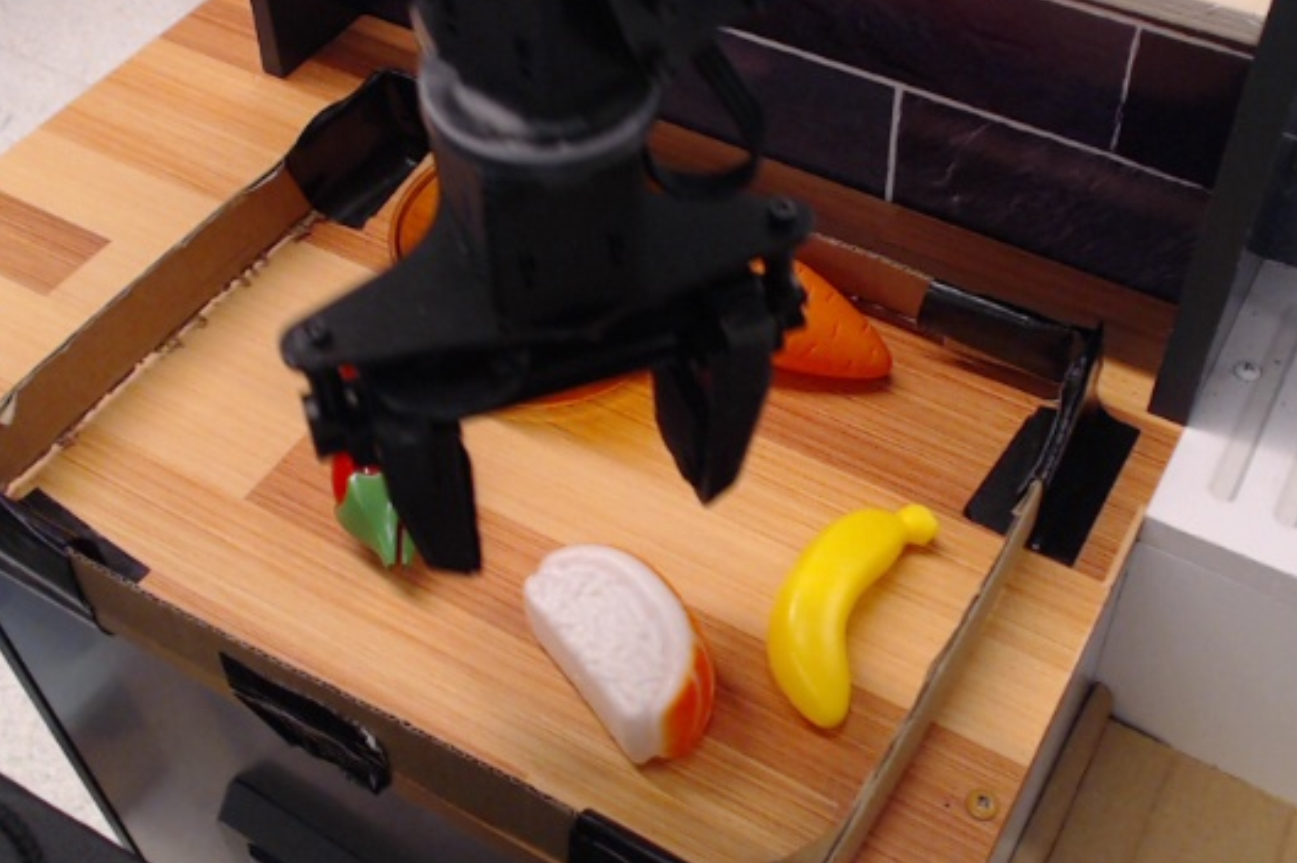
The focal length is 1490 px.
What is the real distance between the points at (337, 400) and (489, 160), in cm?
6.6
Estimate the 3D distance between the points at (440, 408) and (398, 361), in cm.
1.2
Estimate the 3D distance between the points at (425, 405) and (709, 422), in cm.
5.9
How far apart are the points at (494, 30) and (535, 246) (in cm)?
4.2
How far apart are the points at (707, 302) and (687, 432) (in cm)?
3.8
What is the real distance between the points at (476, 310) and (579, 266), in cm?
2.2
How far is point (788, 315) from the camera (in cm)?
30.5
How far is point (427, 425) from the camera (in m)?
0.273
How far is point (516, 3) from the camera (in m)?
0.221
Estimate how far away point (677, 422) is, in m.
0.329
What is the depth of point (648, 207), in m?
0.292
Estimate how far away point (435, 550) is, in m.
0.299
